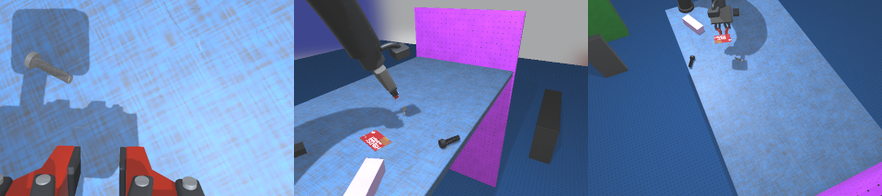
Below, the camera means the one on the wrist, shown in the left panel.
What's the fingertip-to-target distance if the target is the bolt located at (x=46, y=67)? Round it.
14 cm, roughly.
